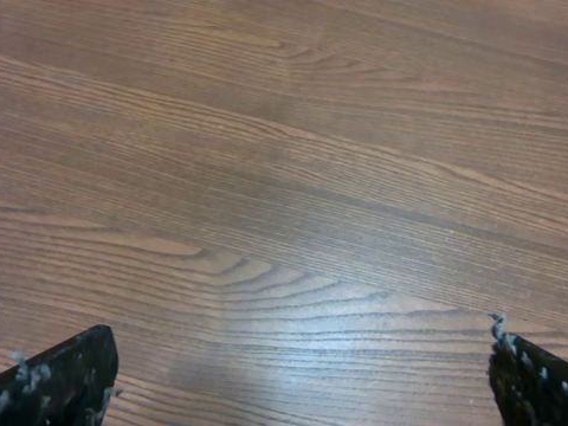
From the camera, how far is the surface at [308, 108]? around 0.445 m
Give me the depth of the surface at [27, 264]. around 0.353 m
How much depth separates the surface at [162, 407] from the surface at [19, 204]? around 0.060 m
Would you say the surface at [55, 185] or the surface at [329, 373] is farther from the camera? the surface at [55, 185]
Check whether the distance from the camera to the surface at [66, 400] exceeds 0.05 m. yes
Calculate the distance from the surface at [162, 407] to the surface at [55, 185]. around 0.232 m
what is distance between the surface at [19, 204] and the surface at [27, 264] around 0.062 m
